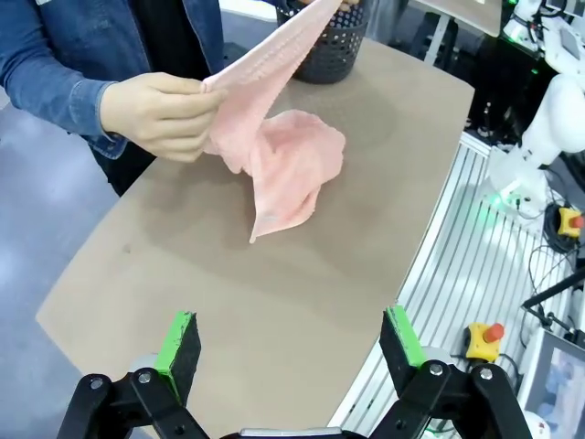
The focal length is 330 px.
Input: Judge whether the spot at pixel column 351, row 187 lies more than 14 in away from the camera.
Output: Yes.
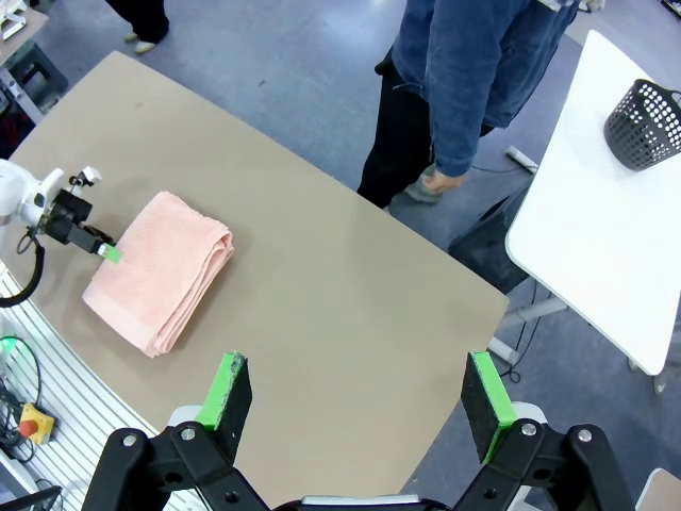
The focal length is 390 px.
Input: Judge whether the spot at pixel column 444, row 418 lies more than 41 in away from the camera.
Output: No.
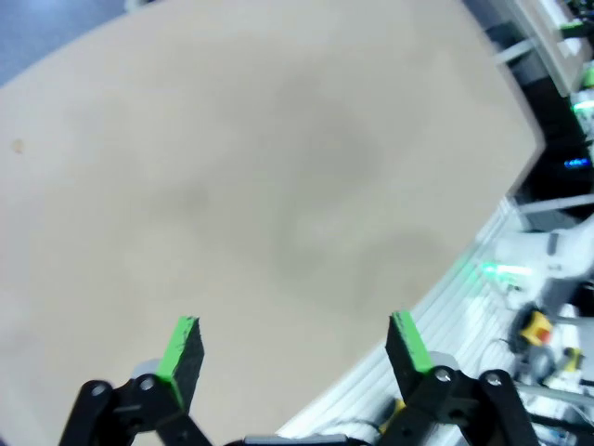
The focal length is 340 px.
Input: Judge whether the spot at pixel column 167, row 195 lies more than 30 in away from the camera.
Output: No.
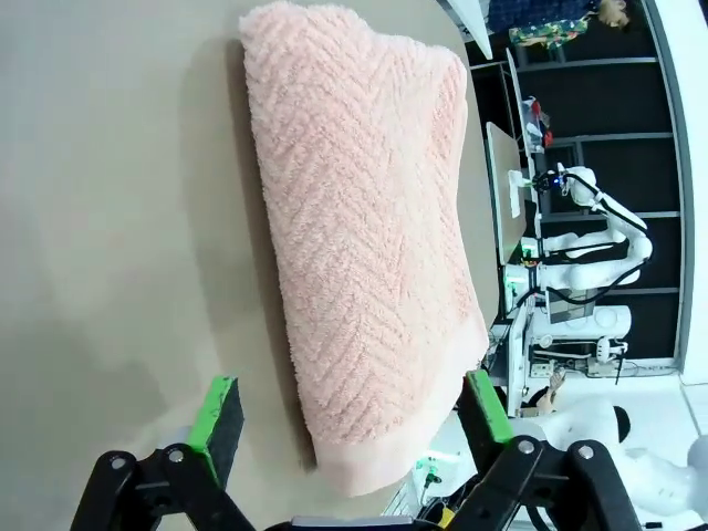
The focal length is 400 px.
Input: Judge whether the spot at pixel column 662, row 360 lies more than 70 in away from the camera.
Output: Yes.
